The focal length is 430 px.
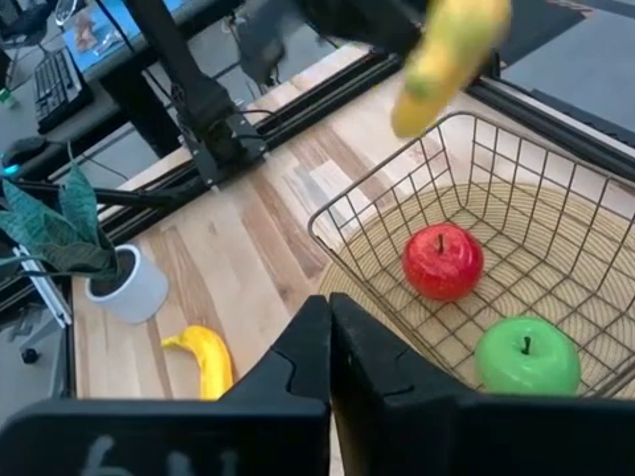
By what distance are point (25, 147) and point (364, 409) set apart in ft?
3.91

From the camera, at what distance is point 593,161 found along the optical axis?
1.795 ft

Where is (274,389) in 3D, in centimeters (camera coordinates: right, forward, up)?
(-0.6, 6.0, -2.1)

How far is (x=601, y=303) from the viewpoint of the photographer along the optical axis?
1.447ft

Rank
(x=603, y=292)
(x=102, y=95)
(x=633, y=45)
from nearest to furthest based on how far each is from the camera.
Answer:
(x=603, y=292) → (x=102, y=95) → (x=633, y=45)

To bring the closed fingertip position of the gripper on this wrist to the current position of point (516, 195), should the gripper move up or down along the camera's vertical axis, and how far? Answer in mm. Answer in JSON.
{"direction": "up", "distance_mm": 72}

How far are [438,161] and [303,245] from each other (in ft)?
0.74

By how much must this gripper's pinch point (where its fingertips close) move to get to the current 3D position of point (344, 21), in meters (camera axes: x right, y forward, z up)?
(0.014, 0.158, 0.153)

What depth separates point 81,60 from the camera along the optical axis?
1.01 meters

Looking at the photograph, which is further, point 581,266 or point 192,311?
point 192,311

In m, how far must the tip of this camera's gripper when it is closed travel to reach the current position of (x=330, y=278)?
0.46

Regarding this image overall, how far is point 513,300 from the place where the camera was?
46.8cm

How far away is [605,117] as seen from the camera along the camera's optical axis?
176.1 centimetres

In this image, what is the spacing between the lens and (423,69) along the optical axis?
198 mm

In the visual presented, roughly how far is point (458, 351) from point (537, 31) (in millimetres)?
2341

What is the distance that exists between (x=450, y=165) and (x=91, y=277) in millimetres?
524

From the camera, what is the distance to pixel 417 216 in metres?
0.58

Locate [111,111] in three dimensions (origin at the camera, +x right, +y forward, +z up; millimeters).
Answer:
(-517, 1036, 318)

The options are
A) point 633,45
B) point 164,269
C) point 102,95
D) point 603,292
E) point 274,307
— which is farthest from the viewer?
point 633,45

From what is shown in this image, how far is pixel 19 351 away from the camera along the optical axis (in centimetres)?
205.4

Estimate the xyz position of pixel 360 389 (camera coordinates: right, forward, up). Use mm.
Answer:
(7, 71, -25)

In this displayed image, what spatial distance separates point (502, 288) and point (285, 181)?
379mm

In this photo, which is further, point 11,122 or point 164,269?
point 11,122

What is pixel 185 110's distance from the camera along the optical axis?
64.8cm

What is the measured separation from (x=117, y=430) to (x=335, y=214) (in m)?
0.60

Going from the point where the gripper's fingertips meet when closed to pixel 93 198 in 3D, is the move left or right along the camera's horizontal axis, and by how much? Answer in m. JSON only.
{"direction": "left", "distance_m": 0.298}

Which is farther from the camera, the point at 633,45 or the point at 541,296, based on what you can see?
the point at 633,45
